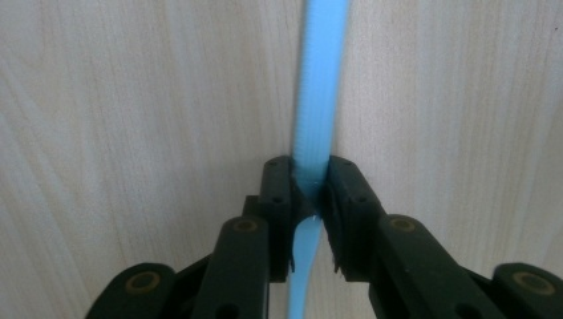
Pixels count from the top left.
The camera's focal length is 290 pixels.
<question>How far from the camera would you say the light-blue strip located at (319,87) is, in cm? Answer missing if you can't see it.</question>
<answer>Approx. 8.6 cm.</answer>
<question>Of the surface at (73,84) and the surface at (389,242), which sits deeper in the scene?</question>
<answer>The surface at (73,84).</answer>
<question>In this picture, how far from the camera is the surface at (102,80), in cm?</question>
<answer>Approx. 10.0 cm.</answer>
